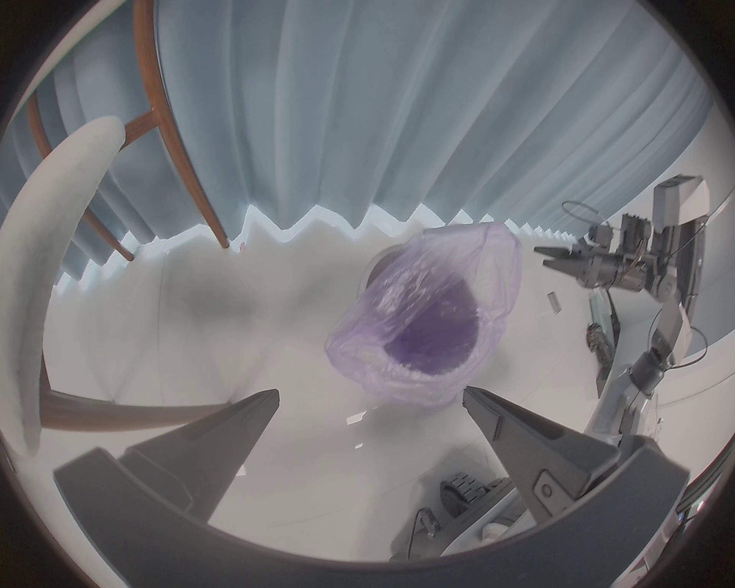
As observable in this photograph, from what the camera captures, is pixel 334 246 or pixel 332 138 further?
pixel 334 246

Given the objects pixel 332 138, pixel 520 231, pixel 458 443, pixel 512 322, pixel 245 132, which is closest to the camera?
pixel 245 132

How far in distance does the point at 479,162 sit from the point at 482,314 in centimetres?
47.2

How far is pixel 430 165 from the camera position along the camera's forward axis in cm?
43.3

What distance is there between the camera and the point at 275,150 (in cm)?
28.7

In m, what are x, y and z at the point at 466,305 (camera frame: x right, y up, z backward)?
(0.177, -0.020, -0.332)

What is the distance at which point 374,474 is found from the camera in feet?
1.216

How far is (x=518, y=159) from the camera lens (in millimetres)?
485

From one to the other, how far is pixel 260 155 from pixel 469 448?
90.2 cm

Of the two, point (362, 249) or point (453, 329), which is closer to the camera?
point (453, 329)

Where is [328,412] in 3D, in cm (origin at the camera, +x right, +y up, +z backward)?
(-9.0, -26.9, -40.9)

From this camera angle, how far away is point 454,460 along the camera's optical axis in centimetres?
42.8

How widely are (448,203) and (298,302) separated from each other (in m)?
0.588

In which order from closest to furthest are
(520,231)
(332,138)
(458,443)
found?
(332,138), (458,443), (520,231)

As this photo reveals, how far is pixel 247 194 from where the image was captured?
436 millimetres

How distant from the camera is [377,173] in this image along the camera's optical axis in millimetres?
395

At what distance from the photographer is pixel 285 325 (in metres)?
0.453

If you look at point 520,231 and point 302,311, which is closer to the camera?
point 302,311

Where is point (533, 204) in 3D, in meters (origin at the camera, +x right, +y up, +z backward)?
(0.806, 0.440, -0.732)

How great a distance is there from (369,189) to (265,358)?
461 mm

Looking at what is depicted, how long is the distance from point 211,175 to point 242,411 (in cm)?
44.2

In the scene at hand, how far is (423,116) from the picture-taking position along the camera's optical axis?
34.4cm
